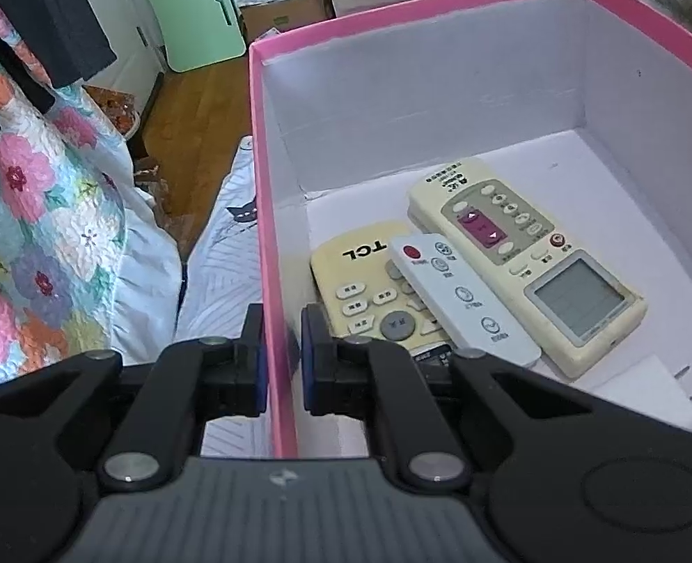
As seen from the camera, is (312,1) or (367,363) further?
(312,1)

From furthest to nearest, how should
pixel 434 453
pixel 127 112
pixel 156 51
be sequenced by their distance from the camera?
1. pixel 156 51
2. pixel 127 112
3. pixel 434 453

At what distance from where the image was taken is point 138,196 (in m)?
1.095

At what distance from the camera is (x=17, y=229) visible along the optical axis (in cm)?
76.3

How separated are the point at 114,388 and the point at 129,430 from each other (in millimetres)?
18

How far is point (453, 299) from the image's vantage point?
22.5cm

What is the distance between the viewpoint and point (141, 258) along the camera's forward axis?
103.5 cm

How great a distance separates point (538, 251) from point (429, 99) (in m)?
0.109

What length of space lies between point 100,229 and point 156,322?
0.775 feet

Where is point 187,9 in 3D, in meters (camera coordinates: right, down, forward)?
(-0.669, -1.160, 1.948)

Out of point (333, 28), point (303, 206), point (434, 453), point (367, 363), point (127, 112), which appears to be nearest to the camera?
point (434, 453)

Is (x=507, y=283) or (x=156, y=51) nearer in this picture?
(x=507, y=283)

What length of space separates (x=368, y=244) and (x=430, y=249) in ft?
0.116

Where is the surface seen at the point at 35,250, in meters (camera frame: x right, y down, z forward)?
(-0.543, -0.039, 0.804)

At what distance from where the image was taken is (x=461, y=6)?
244mm

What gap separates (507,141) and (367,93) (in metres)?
0.100

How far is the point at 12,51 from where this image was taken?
2.346 ft

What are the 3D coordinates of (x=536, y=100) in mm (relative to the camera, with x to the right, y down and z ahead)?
(120, -106, 293)

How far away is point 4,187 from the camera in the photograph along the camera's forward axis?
0.747 metres

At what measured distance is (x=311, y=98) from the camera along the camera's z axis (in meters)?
0.272

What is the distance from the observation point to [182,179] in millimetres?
1603

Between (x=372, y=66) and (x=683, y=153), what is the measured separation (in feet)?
0.562

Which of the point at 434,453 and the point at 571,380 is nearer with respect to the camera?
the point at 434,453
